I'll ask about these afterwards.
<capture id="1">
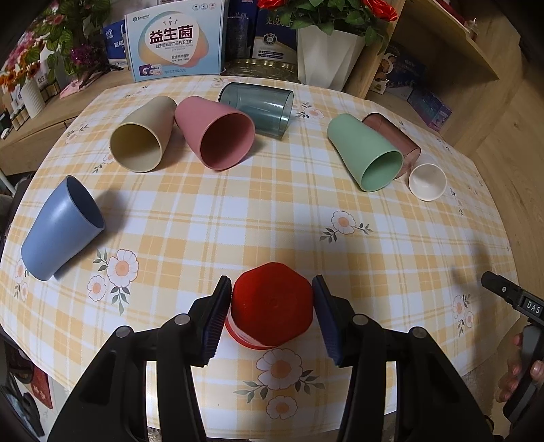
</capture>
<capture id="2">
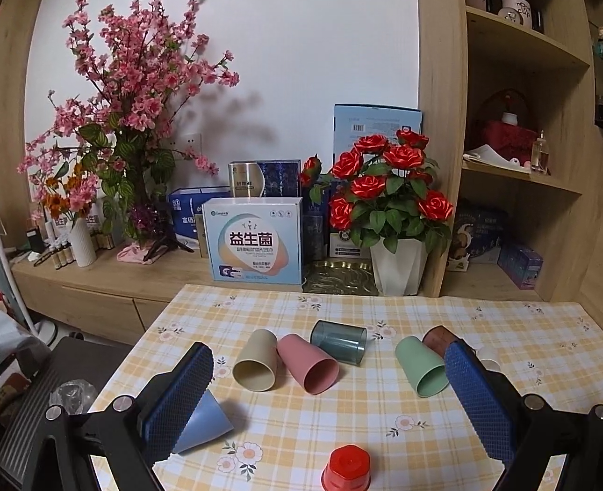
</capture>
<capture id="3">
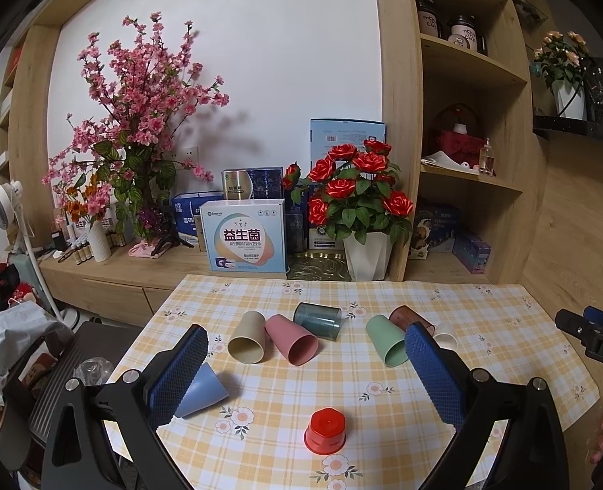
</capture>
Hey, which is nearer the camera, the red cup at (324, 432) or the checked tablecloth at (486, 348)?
The red cup
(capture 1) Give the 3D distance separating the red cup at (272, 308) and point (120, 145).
250 millimeters
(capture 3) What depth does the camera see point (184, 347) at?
87 millimeters
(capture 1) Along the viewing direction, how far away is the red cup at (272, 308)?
96 millimeters
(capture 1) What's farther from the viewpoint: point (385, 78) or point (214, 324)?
Point (385, 78)
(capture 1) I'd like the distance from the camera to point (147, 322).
147 millimeters
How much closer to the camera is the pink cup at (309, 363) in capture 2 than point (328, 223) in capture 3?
241 millimeters
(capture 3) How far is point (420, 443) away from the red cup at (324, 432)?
177 millimeters
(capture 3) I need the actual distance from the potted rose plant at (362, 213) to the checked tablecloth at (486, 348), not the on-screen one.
455 millimeters
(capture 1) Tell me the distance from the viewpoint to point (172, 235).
192 millimeters
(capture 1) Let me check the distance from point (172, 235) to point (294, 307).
147 millimeters
